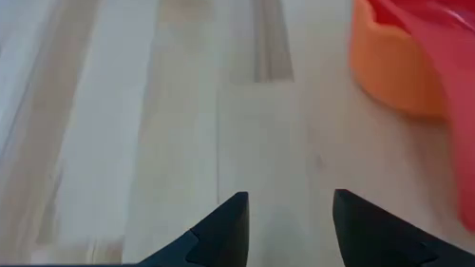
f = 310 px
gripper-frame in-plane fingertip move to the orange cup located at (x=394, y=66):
50 mm to the right and 43 mm up
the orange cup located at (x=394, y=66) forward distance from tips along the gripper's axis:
48 mm
